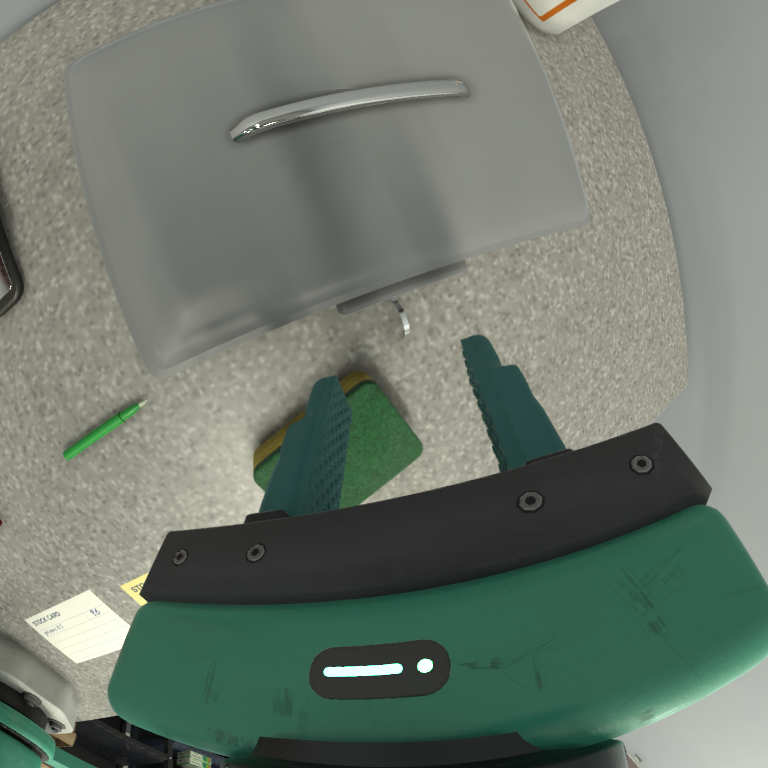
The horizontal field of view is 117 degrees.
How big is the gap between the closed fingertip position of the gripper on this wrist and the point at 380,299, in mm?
43

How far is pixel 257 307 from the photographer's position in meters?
0.14

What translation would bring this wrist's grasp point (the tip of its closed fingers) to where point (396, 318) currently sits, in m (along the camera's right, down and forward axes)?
(-0.001, -0.034, 0.055)

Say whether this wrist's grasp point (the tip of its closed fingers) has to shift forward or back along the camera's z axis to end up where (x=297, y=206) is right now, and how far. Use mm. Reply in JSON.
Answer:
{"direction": "back", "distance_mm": 19}

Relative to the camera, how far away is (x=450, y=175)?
14.9 cm

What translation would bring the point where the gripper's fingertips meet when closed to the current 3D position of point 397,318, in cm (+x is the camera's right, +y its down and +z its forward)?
(-0.1, -3.4, 5.3)

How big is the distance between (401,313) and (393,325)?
20 millimetres

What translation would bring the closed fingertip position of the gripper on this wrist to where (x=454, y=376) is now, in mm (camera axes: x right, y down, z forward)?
(43, -3, 118)

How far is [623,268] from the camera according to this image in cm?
30.2

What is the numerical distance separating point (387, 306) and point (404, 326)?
0.02m

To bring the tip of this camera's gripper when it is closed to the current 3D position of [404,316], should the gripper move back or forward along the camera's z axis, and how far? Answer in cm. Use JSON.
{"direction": "forward", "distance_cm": 4.7}

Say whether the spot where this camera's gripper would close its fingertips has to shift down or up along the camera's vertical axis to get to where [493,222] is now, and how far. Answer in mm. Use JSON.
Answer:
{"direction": "up", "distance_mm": 73}

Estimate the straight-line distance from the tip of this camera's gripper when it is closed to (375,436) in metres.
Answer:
0.08

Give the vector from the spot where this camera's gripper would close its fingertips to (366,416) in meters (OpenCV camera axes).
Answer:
(-0.018, 0.022, 0.069)

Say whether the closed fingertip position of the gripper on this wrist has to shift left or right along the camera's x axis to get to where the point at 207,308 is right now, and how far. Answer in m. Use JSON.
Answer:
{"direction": "left", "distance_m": 0.076}

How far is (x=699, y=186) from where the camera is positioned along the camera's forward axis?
28.4 cm

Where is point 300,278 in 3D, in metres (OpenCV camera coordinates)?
(-0.033, -0.041, 0.142)

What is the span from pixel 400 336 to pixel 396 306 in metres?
0.02

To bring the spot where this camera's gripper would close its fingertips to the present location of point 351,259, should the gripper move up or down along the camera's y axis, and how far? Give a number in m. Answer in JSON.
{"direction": "up", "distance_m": 0.048}

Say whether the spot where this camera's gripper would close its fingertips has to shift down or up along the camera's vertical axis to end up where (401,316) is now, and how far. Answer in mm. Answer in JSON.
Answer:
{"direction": "up", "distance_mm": 33}
